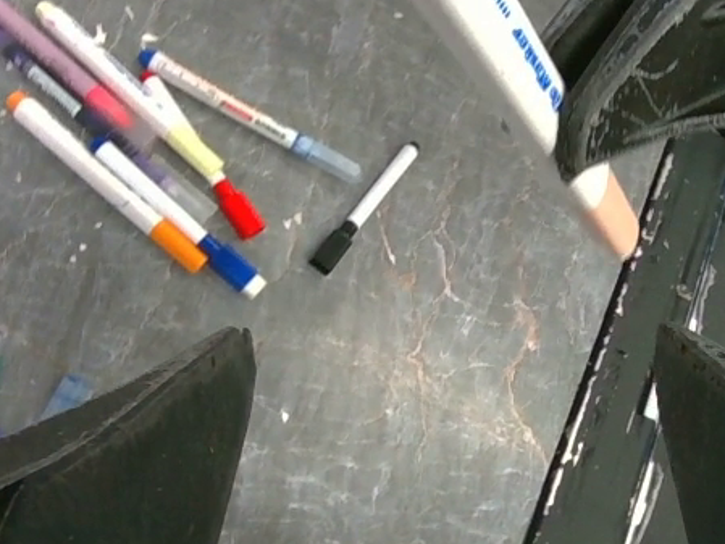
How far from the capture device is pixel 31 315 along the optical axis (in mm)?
353

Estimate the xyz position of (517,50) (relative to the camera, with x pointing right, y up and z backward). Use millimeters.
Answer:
(24, 34, -103)

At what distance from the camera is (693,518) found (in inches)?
4.60

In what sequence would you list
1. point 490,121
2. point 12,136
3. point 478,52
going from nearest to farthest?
1. point 478,52
2. point 12,136
3. point 490,121

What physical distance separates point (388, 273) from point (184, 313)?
0.380ft

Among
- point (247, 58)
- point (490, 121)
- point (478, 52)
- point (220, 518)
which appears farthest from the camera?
point (490, 121)

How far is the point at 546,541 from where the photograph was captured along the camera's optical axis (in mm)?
408

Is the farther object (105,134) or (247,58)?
(247,58)

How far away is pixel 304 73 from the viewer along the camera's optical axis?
42.9 centimetres

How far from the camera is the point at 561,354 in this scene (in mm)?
443

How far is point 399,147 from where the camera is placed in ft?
1.442

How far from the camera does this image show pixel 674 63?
0.121 m

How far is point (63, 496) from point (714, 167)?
0.558 m

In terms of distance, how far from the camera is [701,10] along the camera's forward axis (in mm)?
117

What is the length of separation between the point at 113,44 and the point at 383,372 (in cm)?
23.3

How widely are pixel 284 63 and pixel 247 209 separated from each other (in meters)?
0.101

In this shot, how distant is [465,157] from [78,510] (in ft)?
1.297

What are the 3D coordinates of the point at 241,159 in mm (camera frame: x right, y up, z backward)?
(-66, 64, -404)

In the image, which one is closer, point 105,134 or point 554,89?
point 554,89

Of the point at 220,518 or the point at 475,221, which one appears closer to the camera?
the point at 220,518

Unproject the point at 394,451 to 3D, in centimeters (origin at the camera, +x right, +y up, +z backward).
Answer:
(1.9, -10.0, -39.4)

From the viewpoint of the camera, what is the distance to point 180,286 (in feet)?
1.238

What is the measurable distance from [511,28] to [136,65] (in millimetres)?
340
